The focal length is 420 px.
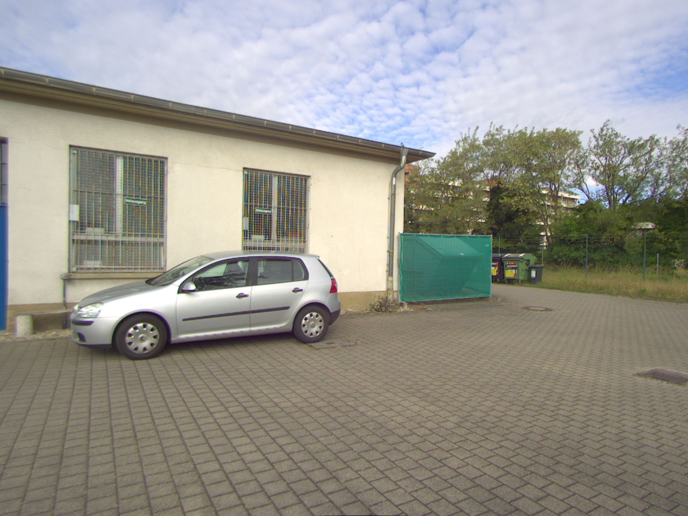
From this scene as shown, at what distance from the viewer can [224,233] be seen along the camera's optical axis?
927 centimetres

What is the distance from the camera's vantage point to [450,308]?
1112 cm

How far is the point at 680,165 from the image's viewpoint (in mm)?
27820

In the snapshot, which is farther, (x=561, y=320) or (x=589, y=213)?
(x=589, y=213)

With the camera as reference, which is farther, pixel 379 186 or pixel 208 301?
pixel 379 186

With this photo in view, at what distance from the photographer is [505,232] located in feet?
130

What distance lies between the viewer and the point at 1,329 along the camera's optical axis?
7758mm

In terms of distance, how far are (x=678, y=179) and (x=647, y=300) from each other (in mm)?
20279

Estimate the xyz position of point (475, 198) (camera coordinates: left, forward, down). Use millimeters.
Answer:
(-12421, 39250, -5428)

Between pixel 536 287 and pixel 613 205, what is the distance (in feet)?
58.9

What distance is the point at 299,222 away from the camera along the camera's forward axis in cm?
1018

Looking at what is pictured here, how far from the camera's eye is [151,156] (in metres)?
8.53

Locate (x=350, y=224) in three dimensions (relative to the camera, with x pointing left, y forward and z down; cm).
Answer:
(-17, 1083, -83)

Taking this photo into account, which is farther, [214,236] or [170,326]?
[214,236]

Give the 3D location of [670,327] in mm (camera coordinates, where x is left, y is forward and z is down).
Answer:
(-7212, 8987, 1463)

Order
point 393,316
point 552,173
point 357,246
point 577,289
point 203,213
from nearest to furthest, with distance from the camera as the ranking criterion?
point 203,213, point 393,316, point 357,246, point 577,289, point 552,173

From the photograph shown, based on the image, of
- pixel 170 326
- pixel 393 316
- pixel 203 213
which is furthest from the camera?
pixel 393 316

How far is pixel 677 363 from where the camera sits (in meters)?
6.32

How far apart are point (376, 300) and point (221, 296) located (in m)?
4.98

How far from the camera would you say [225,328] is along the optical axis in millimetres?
6543

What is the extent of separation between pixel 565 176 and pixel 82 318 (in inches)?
1441

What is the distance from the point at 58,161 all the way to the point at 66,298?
236 centimetres

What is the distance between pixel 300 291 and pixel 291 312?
0.36 m
